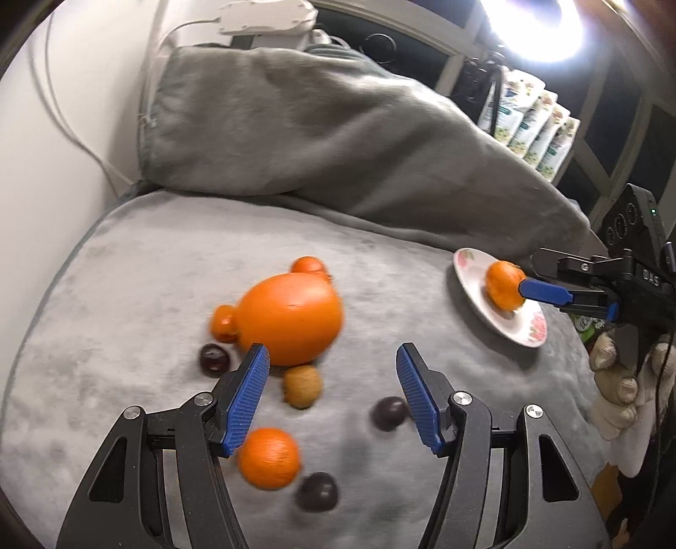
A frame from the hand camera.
<question>If each object's y is its pixel distance from the top edge of the image, which is farther from zero, the small orange fruit @ column 268, row 458 or the large orange @ column 292, row 313?</question>
<answer>the small orange fruit</answer>
<question>Suppose a cable pulls the small orange fruit @ column 268, row 458 and the large orange @ column 292, row 313 toward the lens at the same speed. Does the small orange fruit @ column 268, row 458 arrive first?</question>
<answer>yes</answer>
